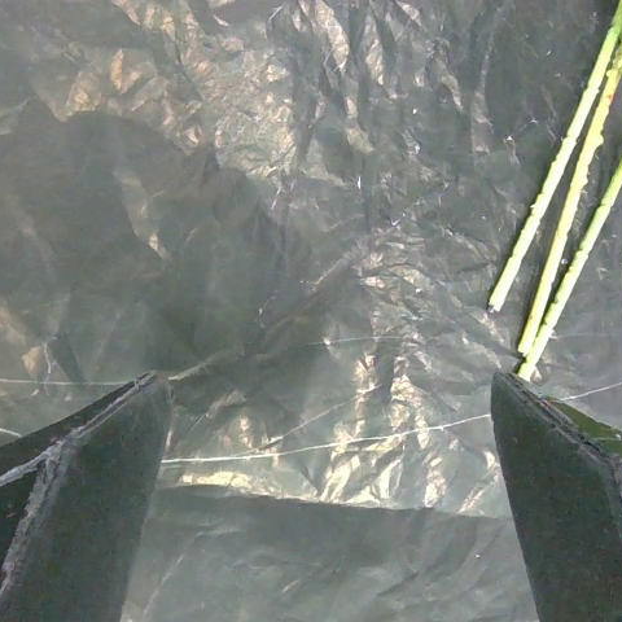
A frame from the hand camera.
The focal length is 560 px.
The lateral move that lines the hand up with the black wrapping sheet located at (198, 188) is four centimetres left.
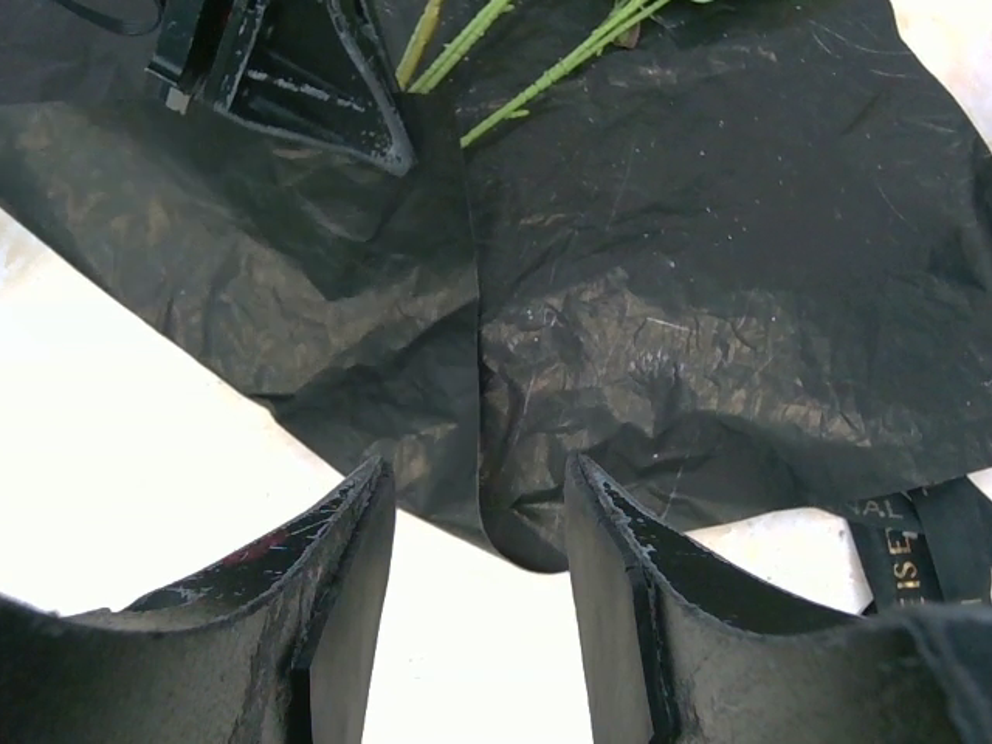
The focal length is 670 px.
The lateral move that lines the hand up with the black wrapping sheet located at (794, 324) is fifteen centimetres right.
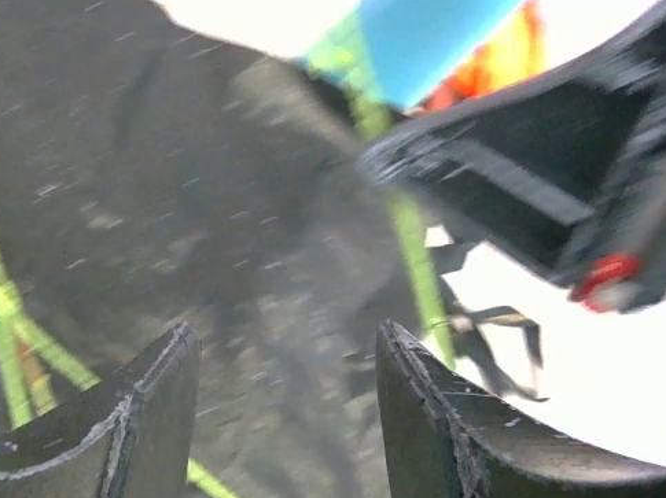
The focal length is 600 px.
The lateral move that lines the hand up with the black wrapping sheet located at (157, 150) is nine centimetres left.
